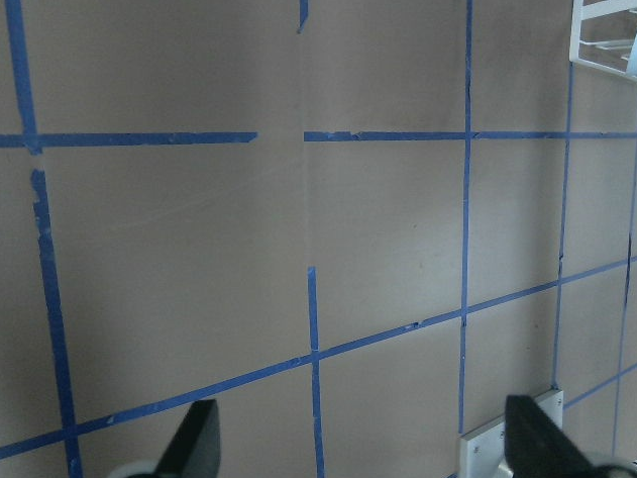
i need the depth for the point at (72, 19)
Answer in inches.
Maybe 13.9 in.

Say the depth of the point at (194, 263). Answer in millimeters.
That's 431 mm.

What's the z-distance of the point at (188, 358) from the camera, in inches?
I'd say 17.3 in.

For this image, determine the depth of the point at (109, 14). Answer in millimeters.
368 mm or so.

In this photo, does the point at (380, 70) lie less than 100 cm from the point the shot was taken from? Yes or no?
Yes.

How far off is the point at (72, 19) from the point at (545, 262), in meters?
They're about 0.717 m apart.

